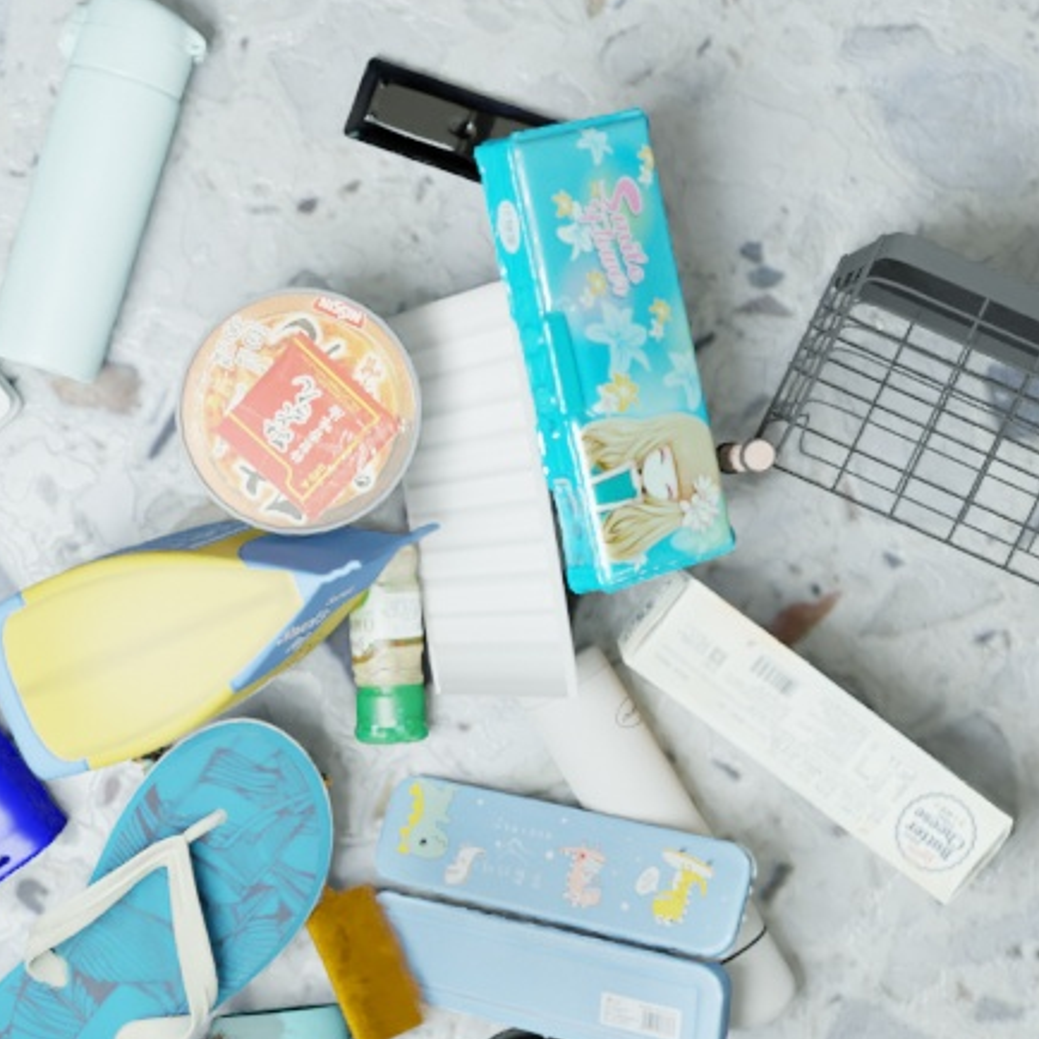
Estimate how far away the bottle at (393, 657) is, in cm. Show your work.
Endpoints: (402, 547), (414, 743)
Actual size ≈ 10.8 cm
Size in pixels = √((414 - 402)² + (743 - 547)²) = 196 px
Focal length ≈ 2200 px
Distance = focal length × actual size / size in pixels = 2200 × 10.8 / 196 = 121.2 cm
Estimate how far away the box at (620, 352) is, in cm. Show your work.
Endpoints: (559, 123), (654, 578)
Actual size ≈ 23.7 cm
Size in pixels = √((654 - 559)² + (578 - 123)²) = 465 px
Distance = focal length × actual size / size in pixels = 2200 × 23.7 / 465 = 112.1 cm
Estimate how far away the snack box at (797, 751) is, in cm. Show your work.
Endpoints: (647, 612), (984, 864)
Actual size ≈ 22.2 cm
Size in pixels = √((984 - 647)² + (864 - 612)²) = 421 px
Distance = focal length × actual size / size in pixels = 2200 × 22.2 / 421 = 116.0 cm
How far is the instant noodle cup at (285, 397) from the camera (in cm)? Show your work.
Endpoints: (177, 412), (421, 412)
Actual size ≈ 12.9 cm
Size in pixels = 421 - 177 = 244 px
Distance = focal length × actual size / size in pixels = 2200 × 12.9 / 244 = 116.3 cm
